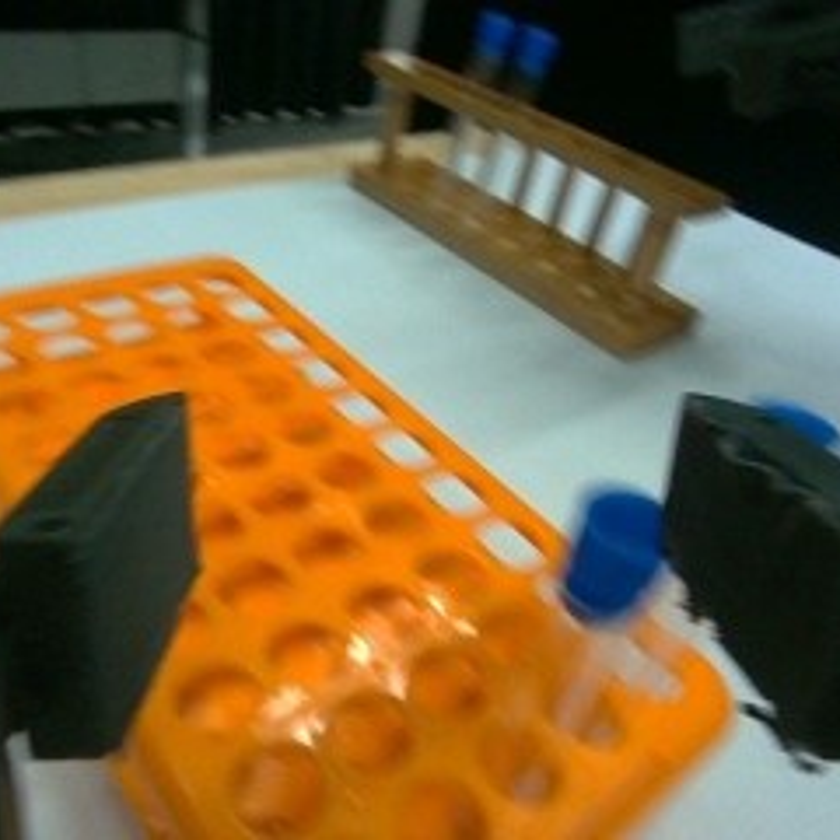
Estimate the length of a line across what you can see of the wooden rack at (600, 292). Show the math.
Real span ≈ 8.8 cm
Opposite edges: (492, 275), (559, 125)
Span in pixels = sqrt((559 - 492)^2 + (275 - 125)^2) = 164 px
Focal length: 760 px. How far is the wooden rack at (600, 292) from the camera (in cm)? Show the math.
Depth = focal length * real span / span in pixels = 760 * 8.8 / 164 = 40.8 cm
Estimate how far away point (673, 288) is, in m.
0.471
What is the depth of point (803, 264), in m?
0.542
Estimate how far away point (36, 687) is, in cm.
7.1
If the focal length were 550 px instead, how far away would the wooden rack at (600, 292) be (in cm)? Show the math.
Depth = focal length * real span / span in pixels = 550 * 8.8 / 164 = 29.5 cm
